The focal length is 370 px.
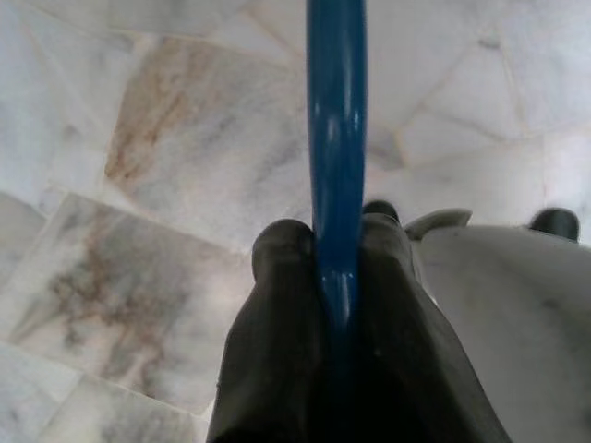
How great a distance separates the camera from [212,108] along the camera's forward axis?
61.6 cm

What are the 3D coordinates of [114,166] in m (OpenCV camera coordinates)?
(-0.316, -0.101, 0.642)

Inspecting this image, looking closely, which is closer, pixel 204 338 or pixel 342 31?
pixel 342 31

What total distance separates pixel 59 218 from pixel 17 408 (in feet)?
1.235

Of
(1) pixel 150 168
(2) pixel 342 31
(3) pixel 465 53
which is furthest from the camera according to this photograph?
(1) pixel 150 168

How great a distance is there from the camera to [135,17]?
61.6 centimetres

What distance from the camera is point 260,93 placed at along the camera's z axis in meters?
0.609

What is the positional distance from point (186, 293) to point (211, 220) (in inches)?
5.52

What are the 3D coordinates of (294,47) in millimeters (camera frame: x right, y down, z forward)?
(-3, -285, 593)

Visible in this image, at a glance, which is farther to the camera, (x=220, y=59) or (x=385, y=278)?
(x=220, y=59)

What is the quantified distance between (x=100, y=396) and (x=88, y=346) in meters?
0.097

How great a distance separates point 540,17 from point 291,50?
1.281 feet

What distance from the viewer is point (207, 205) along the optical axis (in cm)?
63.3

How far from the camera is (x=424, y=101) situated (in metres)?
0.583

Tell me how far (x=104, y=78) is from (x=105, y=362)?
50.8cm

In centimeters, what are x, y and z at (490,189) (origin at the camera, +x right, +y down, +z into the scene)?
(31.5, -5.6, 59.4)

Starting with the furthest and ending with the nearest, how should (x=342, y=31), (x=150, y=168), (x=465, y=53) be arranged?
(x=150, y=168)
(x=465, y=53)
(x=342, y=31)

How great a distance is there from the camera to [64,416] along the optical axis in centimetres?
69.3

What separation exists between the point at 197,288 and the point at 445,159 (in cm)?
47.1

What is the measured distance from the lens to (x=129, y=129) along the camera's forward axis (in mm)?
632

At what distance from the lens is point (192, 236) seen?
2.105 ft

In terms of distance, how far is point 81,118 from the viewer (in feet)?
2.095

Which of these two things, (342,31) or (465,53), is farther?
(465,53)
